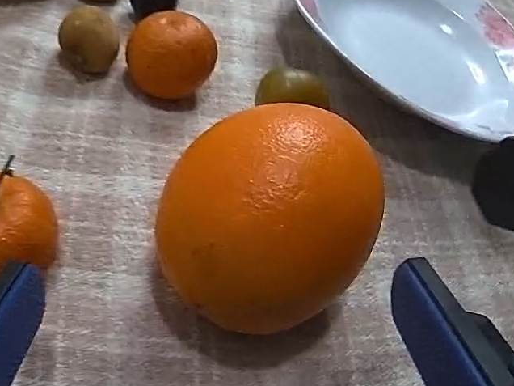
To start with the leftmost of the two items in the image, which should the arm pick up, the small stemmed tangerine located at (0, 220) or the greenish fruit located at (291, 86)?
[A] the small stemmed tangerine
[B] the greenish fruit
[A]
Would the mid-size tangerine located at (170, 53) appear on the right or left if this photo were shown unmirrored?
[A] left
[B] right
[A]
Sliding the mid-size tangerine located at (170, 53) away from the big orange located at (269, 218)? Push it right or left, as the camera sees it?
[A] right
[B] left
[B]
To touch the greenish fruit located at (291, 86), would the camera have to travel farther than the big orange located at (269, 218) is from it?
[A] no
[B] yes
[B]
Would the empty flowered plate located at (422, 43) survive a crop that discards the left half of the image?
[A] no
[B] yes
[B]
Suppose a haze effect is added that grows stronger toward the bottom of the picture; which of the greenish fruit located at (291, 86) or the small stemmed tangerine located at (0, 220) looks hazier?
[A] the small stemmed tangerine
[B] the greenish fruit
[A]
